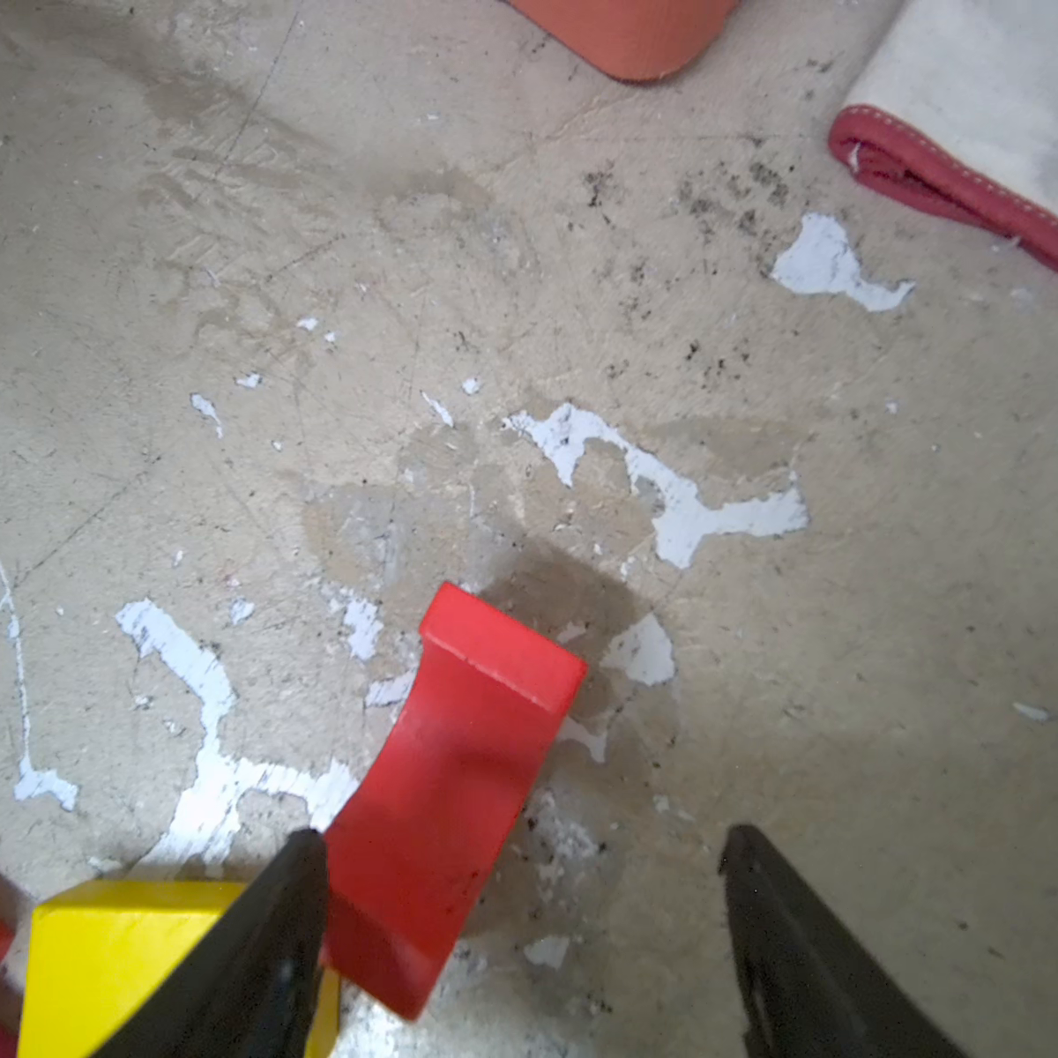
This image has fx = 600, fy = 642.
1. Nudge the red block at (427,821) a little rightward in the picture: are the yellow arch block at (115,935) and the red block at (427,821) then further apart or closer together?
further apart
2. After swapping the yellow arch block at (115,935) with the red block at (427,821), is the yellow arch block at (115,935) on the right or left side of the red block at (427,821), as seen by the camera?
right
